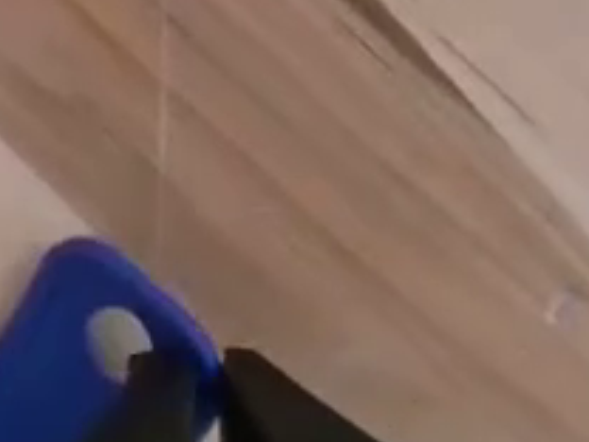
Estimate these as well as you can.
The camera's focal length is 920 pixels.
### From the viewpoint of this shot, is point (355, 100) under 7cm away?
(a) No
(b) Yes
a

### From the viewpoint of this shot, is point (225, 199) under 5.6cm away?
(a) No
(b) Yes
a

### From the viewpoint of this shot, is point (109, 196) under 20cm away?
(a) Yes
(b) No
a

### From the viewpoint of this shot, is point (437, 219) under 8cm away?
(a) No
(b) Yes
a

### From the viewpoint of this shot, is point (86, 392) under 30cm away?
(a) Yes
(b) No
a

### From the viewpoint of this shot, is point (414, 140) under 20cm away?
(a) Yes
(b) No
a

